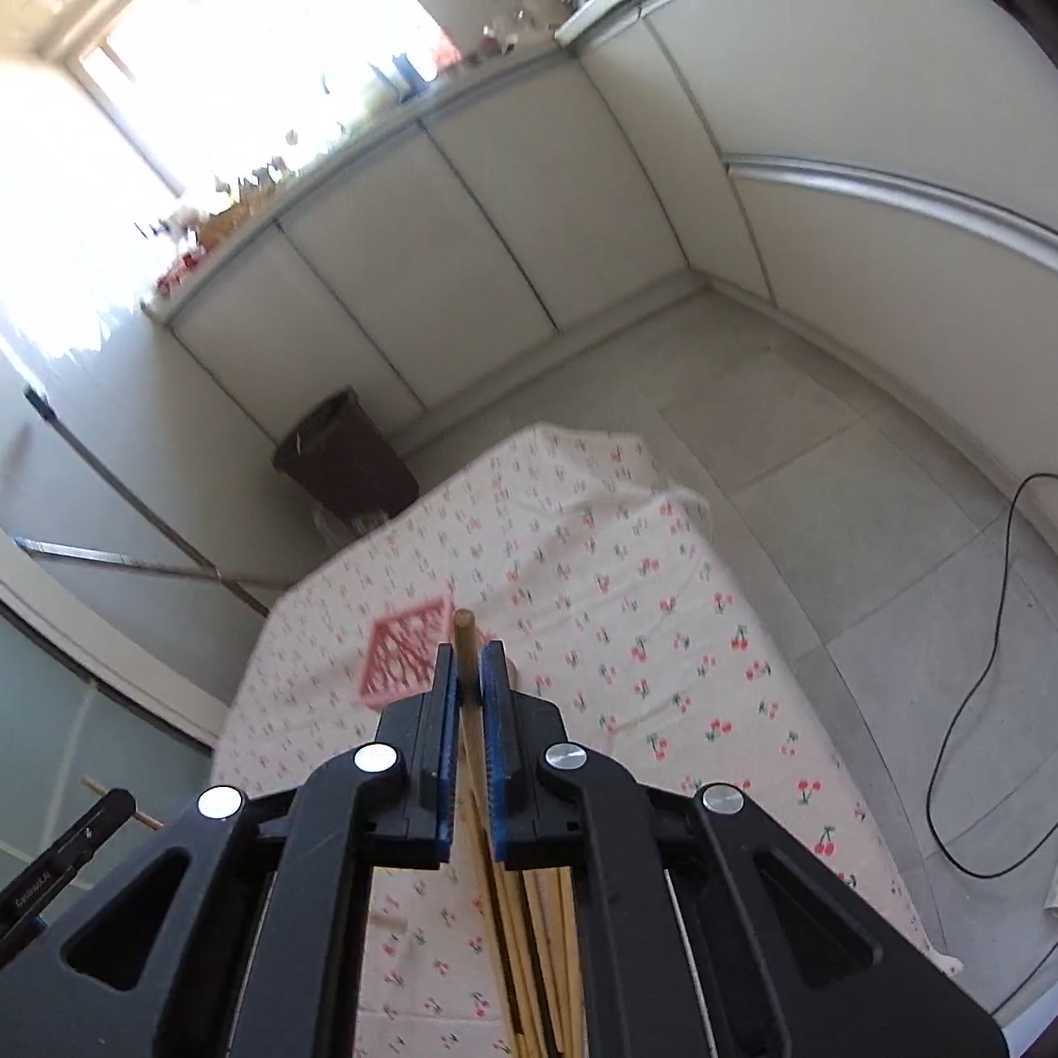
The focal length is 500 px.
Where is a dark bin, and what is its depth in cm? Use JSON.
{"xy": [337, 453], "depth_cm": 105.0}
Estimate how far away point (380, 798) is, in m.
0.07
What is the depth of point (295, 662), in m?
0.58
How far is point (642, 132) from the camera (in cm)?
76.8
